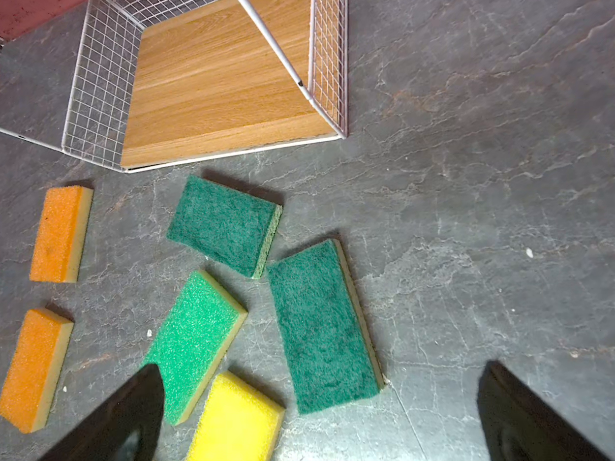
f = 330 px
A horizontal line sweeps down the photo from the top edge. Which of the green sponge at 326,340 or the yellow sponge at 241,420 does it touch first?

the green sponge

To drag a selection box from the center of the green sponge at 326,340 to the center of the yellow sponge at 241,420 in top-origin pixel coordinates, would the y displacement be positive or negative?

positive

